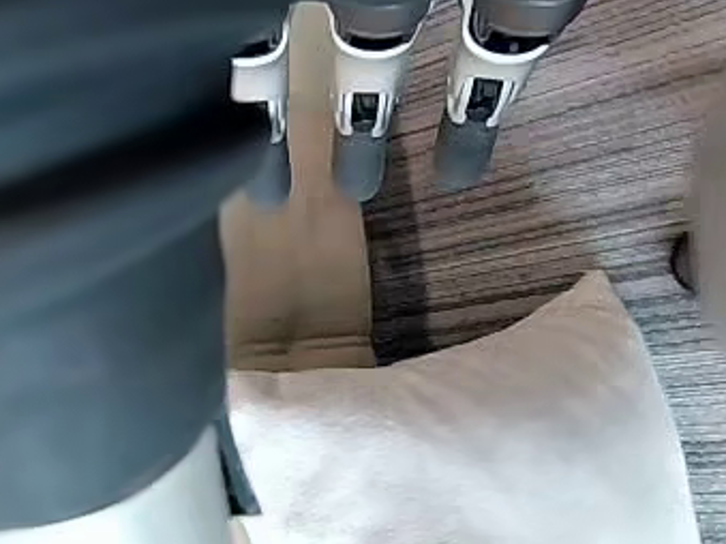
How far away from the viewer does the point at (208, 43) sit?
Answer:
Around 2.4 in.
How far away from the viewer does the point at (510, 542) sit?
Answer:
Around 14.0 in.
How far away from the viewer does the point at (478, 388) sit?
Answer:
Around 15.3 in.
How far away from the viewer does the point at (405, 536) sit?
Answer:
Around 13.5 in.
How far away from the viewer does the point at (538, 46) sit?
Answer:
Around 5.2 in.
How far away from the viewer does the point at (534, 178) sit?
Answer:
Around 22.7 in.
